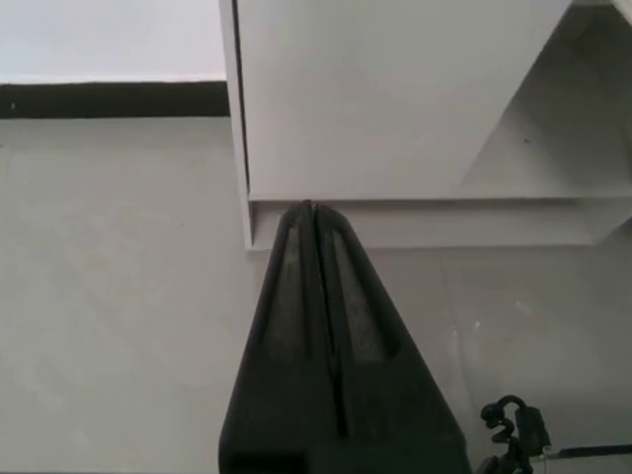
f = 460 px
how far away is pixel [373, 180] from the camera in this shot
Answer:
About 54.3 centimetres
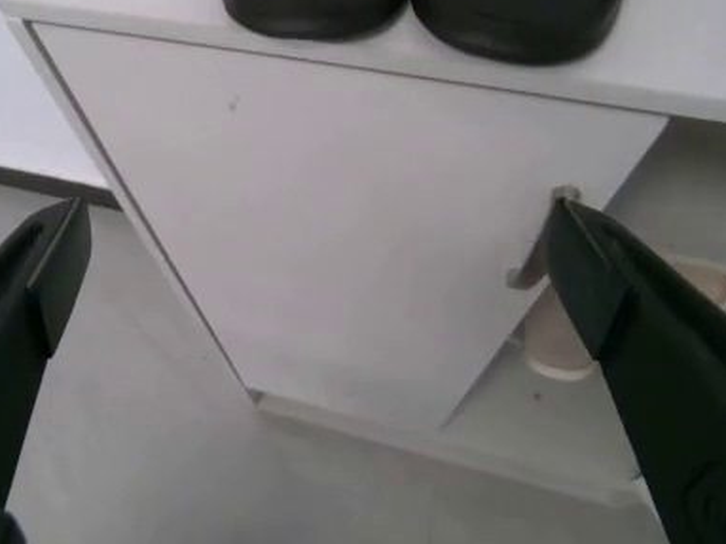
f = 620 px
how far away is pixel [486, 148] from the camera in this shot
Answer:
About 26.0 centimetres
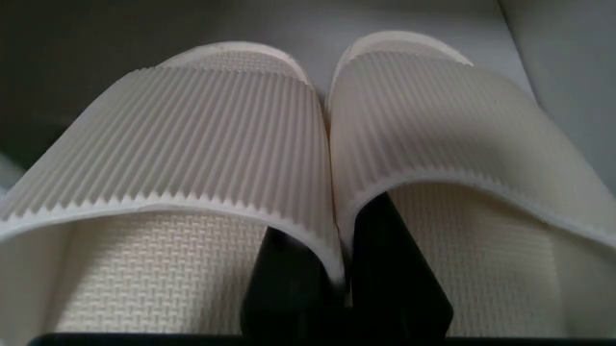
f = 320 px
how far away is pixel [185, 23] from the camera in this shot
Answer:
About 23.0 centimetres
